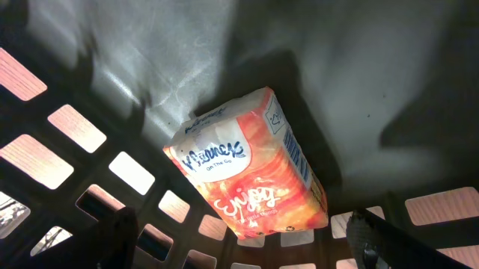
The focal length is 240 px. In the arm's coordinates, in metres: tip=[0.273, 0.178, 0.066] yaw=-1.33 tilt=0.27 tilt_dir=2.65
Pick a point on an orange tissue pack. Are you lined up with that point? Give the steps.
Orange tissue pack: pixel (233, 150)
Going straight down, the gripper lands at: (246, 183)
Offset right in the picture ≈ -0.006 m
Offset up in the picture ≈ 0.018 m
Picture right, in the arm's axes = (cos(yaw), sin(yaw)) = (cos(-1.33), sin(-1.33)) = (0.238, -0.971)
Picture up, in the arm's axes = (-sin(yaw), cos(yaw)) = (0.971, 0.238)
Move = offset right × picture right + offset up × picture up = -0.006 × (0.238, -0.971) + 0.018 × (0.971, 0.238) = (0.016, 0.010) m
Target = tip + move = (0.273, 0.178) + (0.016, 0.010) = (0.289, 0.188) m
Length of the move = √(0.016² + 0.010²) = 0.019 m
Lined up (within 0.02 m)? 0.019 < 0.02, so yes
